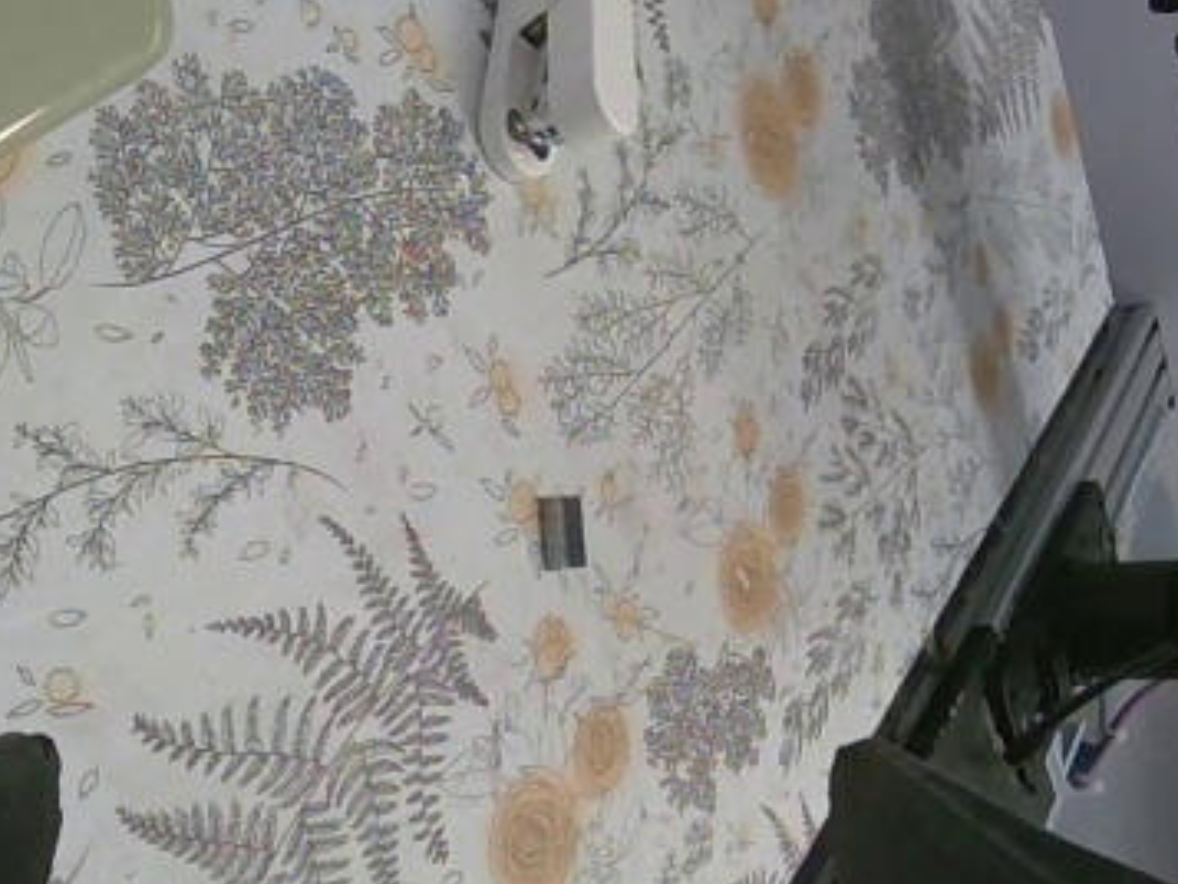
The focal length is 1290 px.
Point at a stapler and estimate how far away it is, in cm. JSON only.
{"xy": [565, 87], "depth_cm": 34.9}
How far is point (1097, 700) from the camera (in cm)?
72.2
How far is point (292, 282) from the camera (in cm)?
31.5
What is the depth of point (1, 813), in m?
0.13
